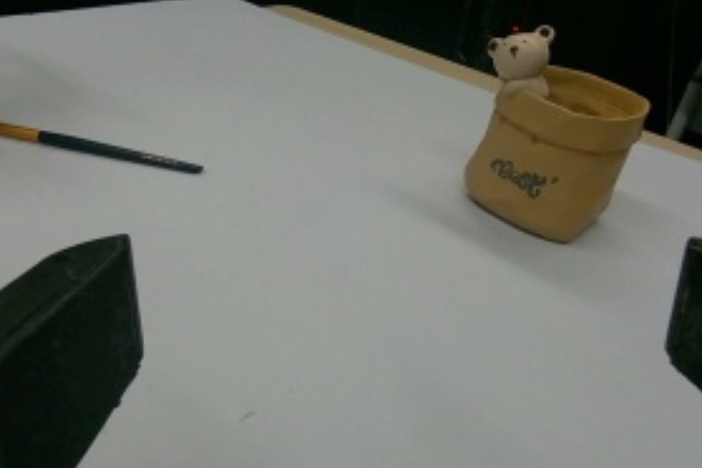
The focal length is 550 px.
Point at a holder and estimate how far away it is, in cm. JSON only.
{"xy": [552, 157], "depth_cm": 28.3}
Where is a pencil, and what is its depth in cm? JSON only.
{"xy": [94, 147], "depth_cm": 33.9}
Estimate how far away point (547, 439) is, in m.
0.202
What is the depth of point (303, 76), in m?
0.486
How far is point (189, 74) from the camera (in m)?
0.465
